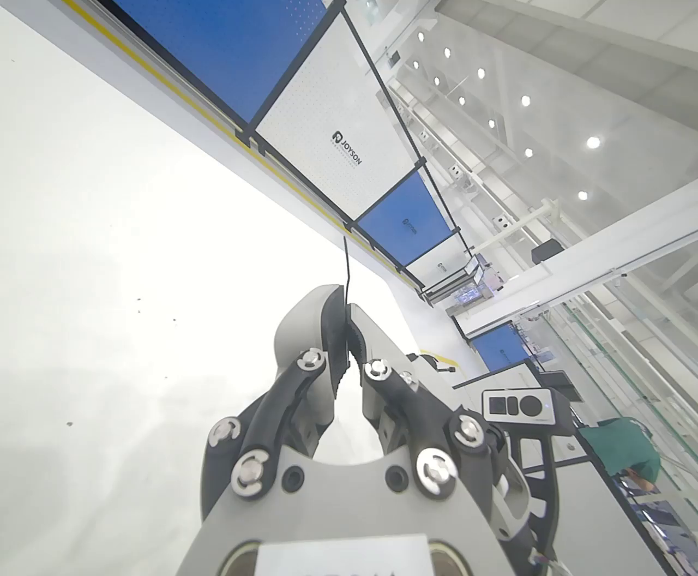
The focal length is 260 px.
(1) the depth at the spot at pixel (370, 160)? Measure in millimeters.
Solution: Around 2156 mm.
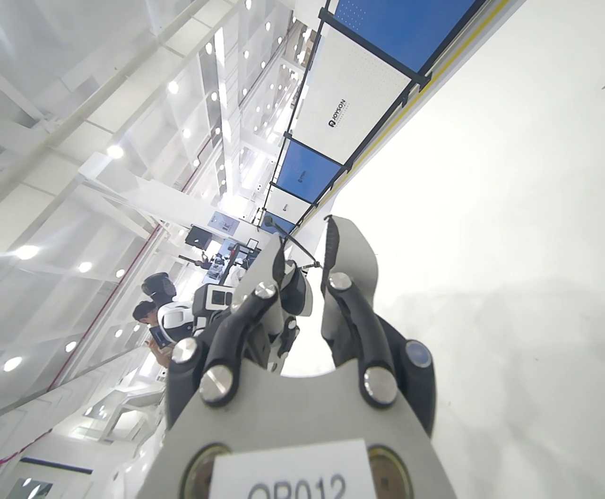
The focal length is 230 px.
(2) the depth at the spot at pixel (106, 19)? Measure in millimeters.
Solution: Around 4041 mm.
